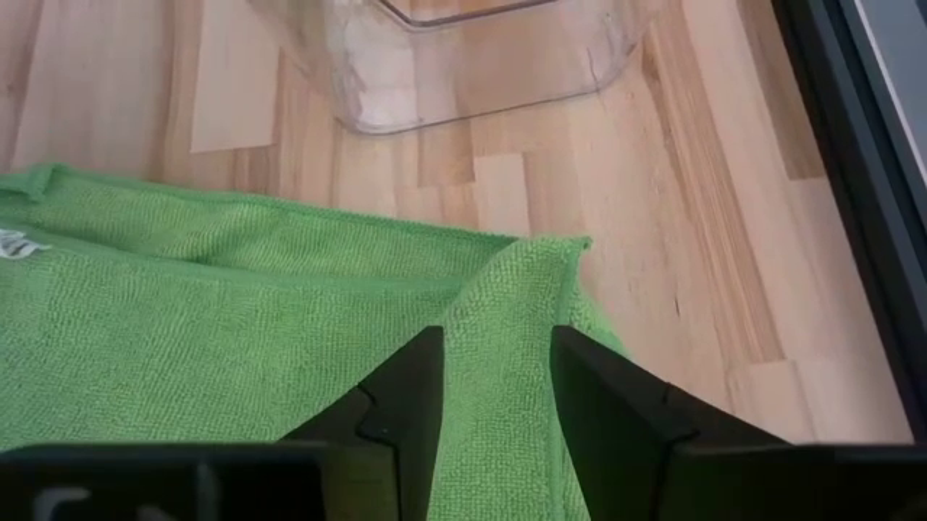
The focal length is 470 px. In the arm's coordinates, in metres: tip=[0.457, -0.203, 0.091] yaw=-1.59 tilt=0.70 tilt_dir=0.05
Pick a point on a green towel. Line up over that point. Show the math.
Green towel: at (207, 308)
Where the gripper would land: (500, 376)
Offset right in the image ≈ -0.130 m
Offset up in the image ≈ 0.030 m
Image right, in the arm's axes = (cos(yaw), sin(yaw)) = (cos(-1.59), sin(-1.59)) = (-0.019, -1.000)
Image up, in the arm's axes = (-sin(yaw), cos(yaw)) = (1.000, -0.019)
Move = offset right × image right + offset up × image up = -0.130 × (-0.019, -1.000) + 0.030 × (1.000, -0.019) = (0.032, 0.129) m
Goal = tip + move = (0.457, -0.203) + (0.032, 0.129) = (0.489, -0.074) m
Length of the move = √(0.032² + 0.129²) = 0.133 m
Lined up before moving (within 0.02 m)? 0.133 ≥ 0.02, so no
